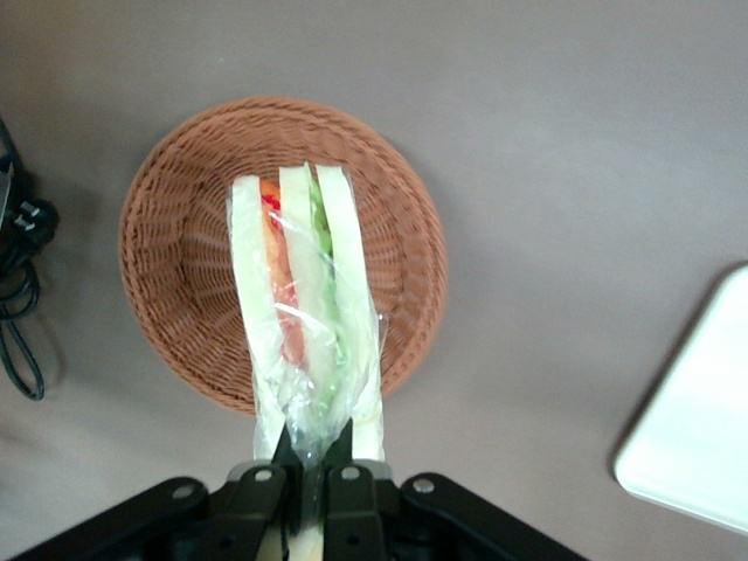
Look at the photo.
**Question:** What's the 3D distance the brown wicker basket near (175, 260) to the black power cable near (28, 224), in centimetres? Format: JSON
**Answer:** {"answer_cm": 14.1}

